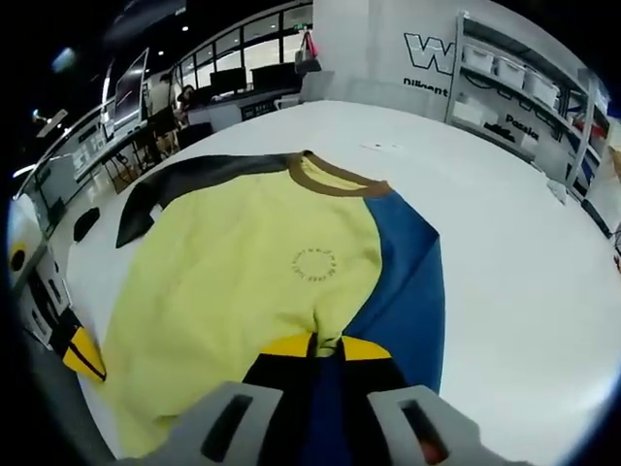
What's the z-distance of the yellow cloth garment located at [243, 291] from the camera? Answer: 14.2 centimeters.
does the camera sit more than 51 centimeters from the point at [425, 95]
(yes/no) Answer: Yes.
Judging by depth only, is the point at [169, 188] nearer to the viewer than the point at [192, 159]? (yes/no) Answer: Yes.
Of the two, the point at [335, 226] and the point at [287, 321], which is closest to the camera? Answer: The point at [287, 321].
